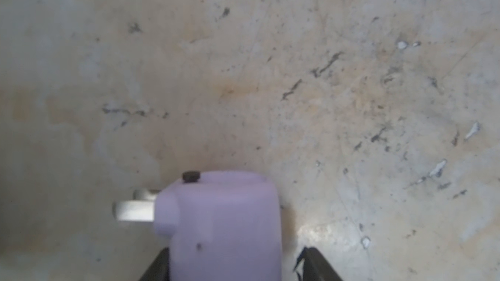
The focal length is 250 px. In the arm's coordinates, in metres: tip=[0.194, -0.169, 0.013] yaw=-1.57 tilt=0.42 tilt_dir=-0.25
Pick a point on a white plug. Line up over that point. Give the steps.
White plug: at (135, 211)
Spot straight below the gripper: (233, 254)
Error right in the image ~ -0.037 m
Error up in the image ~ 0.016 m
Image right, in the arm's axes = (cos(yaw), sin(yaw)) = (cos(-1.57), sin(-1.57)) = (0.001, -1.000)
Image up, in the arm's axes = (-sin(yaw), cos(yaw)) = (1.000, 0.001)
Move = error right * image right + error up * image up = -0.037 * (0.001, -1.000) + 0.016 * (1.000, 0.001) = (0.016, 0.037) m
Target = tip + move = (0.194, -0.169) + (0.016, 0.037) = (0.210, -0.132) m
Length of the move = sqrt(0.016**2 + 0.037**2) = 0.040 m
Lined up to begin with (within 0.02 m)? 0.040 >= 0.02, so no
